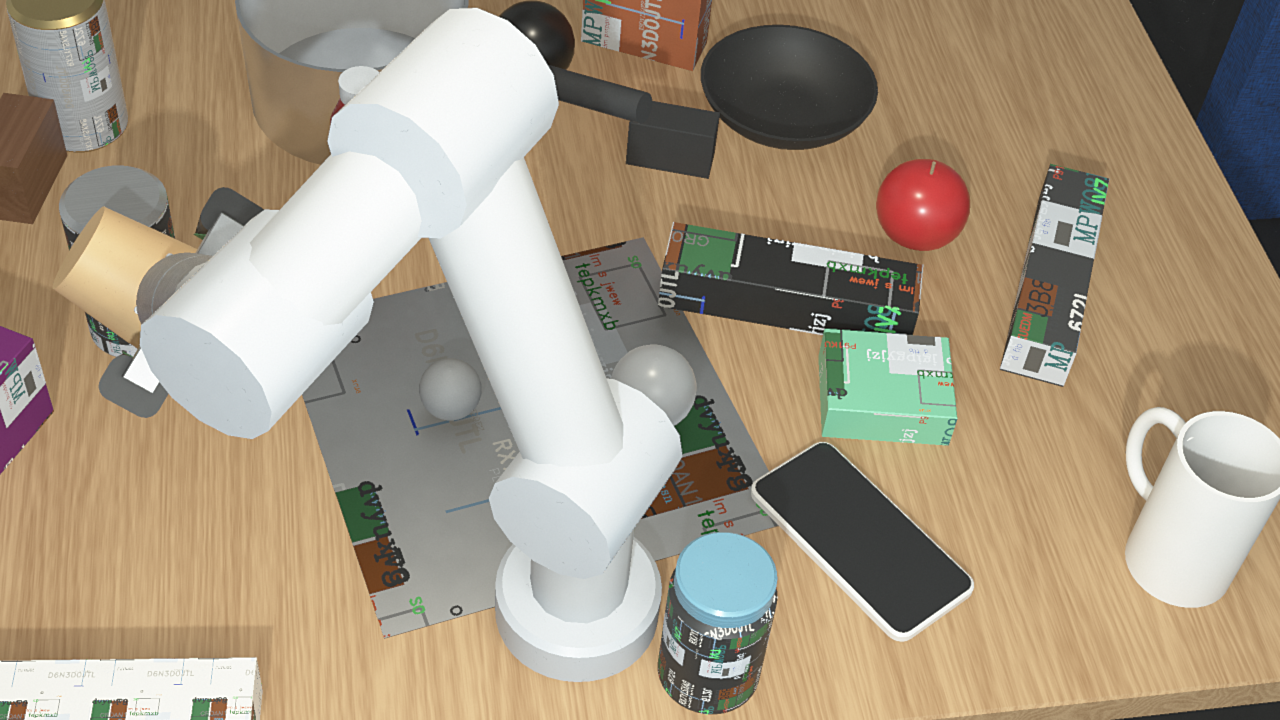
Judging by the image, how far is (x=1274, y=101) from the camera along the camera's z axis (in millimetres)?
2159

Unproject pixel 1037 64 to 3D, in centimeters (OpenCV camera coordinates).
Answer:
(32.8, -24.4, 144.0)

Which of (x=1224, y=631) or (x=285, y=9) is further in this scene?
(x=285, y=9)

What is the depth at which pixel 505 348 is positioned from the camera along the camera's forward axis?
2.840 ft

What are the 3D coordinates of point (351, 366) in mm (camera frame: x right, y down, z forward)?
(-194, 4, 1176)

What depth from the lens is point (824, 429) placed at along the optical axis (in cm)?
115.8

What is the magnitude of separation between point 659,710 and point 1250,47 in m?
1.431

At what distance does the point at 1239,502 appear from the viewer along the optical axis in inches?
39.81

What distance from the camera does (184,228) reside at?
1.251 meters

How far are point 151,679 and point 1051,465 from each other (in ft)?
1.931

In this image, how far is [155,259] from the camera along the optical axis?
103.1cm

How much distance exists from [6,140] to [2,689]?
43.4cm

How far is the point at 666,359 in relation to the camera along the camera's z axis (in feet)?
3.688

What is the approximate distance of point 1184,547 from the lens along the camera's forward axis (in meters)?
1.055

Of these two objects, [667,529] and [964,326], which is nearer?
[667,529]

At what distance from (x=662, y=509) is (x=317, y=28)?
1.738 ft

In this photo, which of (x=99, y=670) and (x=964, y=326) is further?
(x=964, y=326)
